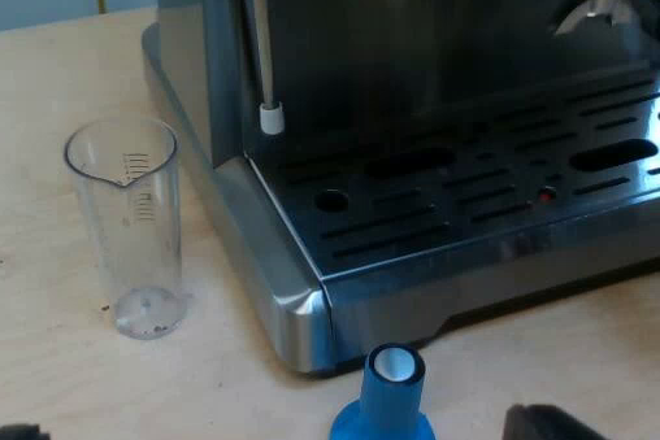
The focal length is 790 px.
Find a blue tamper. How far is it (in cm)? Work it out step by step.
Pixel: (385, 423)
Opposite edges: (333, 419), (428, 419)
Size in the image = 428 - 333 = 95 px
Actual size ≈ 4.5 cm
Distance from the camera = focal length · actual size / size in the image = 790 · 4.5 / 95 = 37.4 cm
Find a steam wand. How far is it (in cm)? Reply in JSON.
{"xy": [265, 57], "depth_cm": 40.2}
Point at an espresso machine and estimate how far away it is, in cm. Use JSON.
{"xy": [452, 161], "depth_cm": 45.7}
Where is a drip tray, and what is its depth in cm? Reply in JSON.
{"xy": [504, 187], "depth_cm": 43.3}
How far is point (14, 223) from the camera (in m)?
0.51
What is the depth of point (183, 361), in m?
0.42
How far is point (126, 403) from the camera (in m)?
0.41
